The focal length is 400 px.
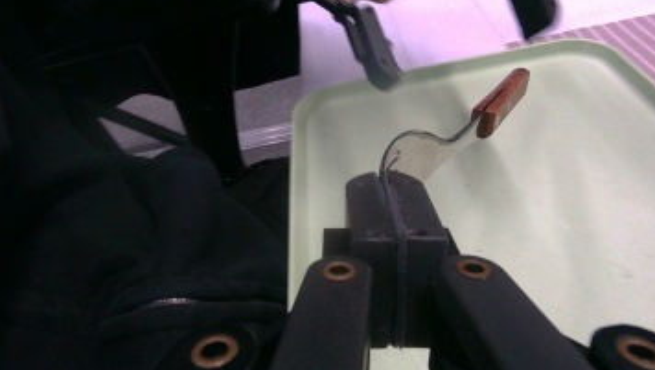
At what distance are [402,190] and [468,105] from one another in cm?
22.9

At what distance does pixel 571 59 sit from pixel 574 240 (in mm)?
185

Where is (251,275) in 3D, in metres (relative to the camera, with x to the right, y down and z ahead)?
(-0.046, 0.055, 0.247)

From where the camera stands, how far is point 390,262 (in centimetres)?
8.2

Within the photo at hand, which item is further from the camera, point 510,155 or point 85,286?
point 510,155

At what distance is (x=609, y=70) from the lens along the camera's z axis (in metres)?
0.303

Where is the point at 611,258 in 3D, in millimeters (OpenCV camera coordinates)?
(150, 39, 203)

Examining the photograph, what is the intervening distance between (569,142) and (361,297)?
25.9 cm

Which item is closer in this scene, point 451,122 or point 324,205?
point 324,205

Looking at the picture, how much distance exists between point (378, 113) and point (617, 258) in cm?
19.5

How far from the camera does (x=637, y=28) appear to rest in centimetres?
33.8

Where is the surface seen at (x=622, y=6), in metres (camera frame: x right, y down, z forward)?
(0.282, -0.170, 0.365)

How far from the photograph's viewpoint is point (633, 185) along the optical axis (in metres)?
0.230

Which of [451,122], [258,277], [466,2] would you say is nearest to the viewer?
[258,277]

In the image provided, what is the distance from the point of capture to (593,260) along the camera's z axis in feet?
0.673

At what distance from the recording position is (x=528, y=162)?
260 millimetres

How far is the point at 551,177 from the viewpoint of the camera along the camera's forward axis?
0.248 meters

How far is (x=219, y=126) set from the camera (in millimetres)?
488

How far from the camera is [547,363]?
50mm

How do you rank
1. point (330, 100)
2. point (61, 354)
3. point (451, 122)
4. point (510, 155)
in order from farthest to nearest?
point (330, 100), point (451, 122), point (510, 155), point (61, 354)

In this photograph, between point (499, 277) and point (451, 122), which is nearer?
point (499, 277)

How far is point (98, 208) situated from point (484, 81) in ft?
0.981

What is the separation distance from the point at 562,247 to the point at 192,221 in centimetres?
21.8
